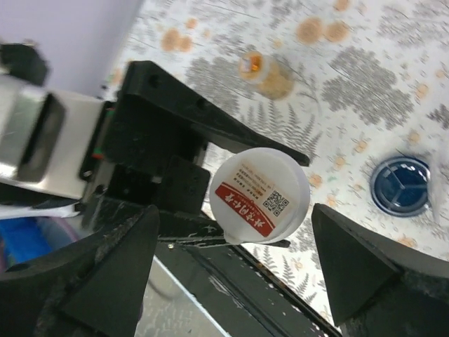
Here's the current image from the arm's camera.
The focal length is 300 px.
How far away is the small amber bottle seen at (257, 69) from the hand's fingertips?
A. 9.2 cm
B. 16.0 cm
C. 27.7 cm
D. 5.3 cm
C.

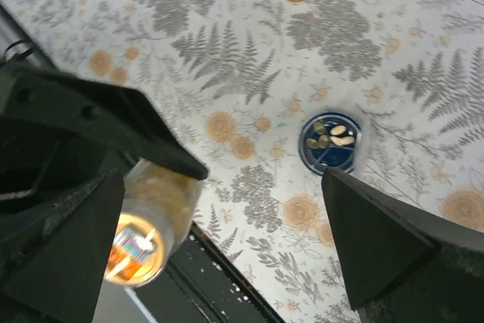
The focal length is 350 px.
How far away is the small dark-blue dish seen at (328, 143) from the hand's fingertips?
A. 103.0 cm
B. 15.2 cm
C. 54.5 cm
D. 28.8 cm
D.

